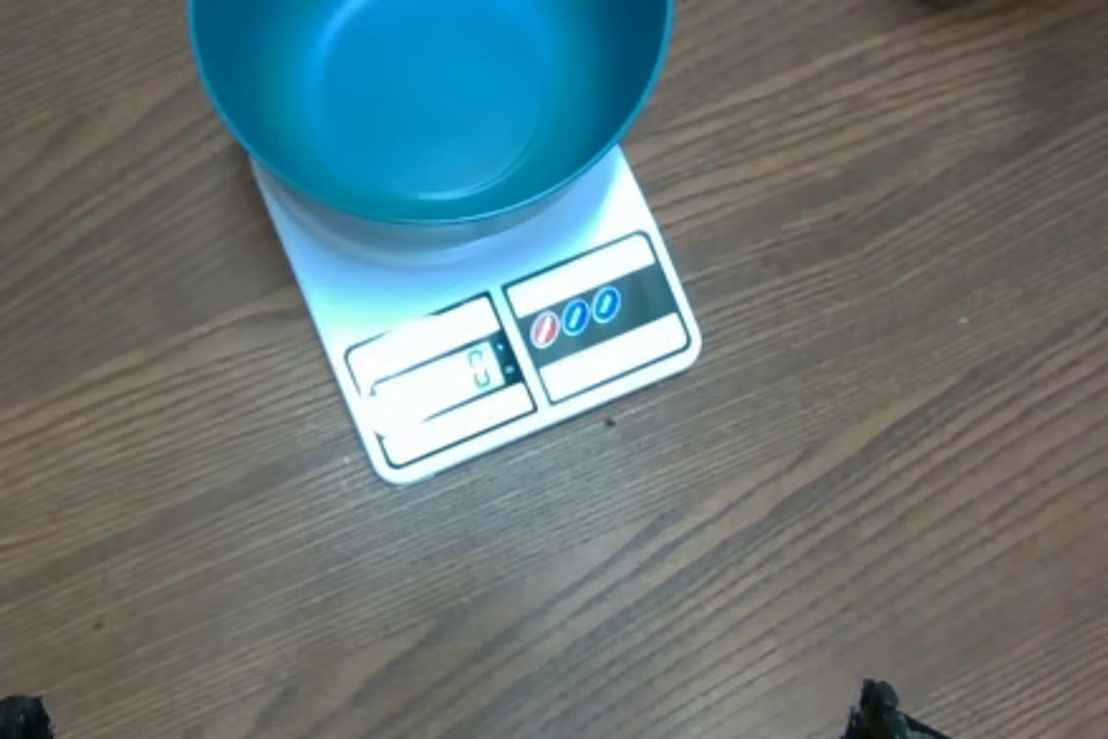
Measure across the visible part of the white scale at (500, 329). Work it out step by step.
Physical size ≈ 15.1 cm
Edges: (318, 333), (644, 203)
Size in the image = √((644 − 318)² + (333 − 203)²) = 351 px
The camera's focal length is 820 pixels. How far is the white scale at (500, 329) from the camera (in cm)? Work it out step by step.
Distance = focal length × physical size ÷ size in the image = 820 × 15.1 ÷ 351 = 35.3 cm
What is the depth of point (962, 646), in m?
0.354
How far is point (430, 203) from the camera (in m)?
0.338
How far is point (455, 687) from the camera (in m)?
0.351
